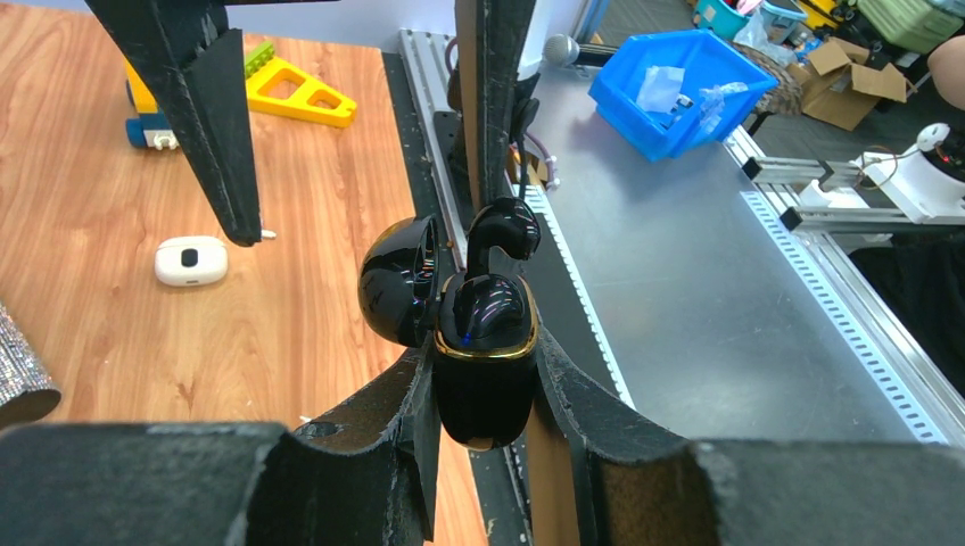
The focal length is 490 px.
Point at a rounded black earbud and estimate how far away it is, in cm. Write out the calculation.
Position in the image: (505, 225)
Opposite edges: (467, 243), (537, 221)
Apparent span = √((537 − 467)² + (243 − 221)²) = 73 px
Real span ≈ 1.9 cm
Depth = focal length × real span / apparent span = 490 × 1.9 / 73 = 12.8 cm
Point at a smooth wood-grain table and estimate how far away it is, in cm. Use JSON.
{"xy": [104, 170], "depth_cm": 45.9}
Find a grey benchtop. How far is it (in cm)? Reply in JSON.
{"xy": [704, 284], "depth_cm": 59.0}
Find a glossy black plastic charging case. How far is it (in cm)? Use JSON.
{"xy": [484, 375], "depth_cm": 9.6}
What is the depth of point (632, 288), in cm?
55.4
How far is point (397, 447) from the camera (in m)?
0.071
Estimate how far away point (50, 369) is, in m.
0.347
